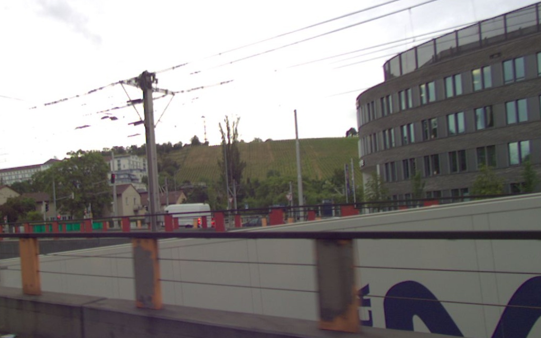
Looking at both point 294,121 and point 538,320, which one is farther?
point 294,121

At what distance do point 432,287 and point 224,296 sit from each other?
2399 millimetres

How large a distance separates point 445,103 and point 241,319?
54.3 metres

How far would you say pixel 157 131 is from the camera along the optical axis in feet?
78.7

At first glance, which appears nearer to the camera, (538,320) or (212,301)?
(538,320)

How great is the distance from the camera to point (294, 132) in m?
59.5

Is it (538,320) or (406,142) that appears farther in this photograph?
(406,142)

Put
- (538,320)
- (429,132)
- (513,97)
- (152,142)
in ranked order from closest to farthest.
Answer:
(538,320) → (152,142) → (513,97) → (429,132)

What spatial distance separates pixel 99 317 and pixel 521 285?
5425 millimetres

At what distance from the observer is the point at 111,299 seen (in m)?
7.37

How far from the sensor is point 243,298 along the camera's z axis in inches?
246

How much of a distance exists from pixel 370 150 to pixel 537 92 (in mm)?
18670

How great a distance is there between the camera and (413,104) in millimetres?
59874

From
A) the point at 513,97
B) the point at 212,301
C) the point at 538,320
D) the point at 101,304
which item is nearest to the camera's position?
the point at 538,320

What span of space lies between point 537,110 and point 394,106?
46.5 feet

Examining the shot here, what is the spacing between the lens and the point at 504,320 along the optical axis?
496 centimetres

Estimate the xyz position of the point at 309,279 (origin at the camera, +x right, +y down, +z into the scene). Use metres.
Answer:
(0.41, 1.17, 5.84)

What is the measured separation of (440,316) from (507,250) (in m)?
0.81

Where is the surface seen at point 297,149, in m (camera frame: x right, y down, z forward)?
(2.71, -2.00, 59.39)

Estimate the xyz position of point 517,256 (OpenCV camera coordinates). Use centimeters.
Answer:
(207, 75, 495)

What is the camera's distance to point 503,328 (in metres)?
4.94

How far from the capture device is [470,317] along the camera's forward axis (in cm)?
506

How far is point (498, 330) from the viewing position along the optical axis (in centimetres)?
496
